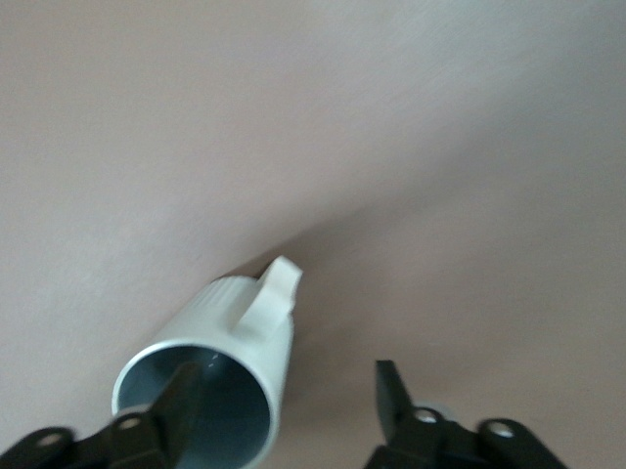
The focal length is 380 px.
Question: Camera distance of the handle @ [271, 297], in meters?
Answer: 0.181 m

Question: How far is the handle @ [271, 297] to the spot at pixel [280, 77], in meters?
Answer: 0.133 m

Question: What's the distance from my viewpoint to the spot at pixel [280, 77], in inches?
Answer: 8.9 in

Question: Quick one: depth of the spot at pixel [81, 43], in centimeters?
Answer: 22.9 cm

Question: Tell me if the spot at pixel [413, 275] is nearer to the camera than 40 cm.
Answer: yes

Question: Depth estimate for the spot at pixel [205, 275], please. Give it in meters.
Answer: 0.256 m

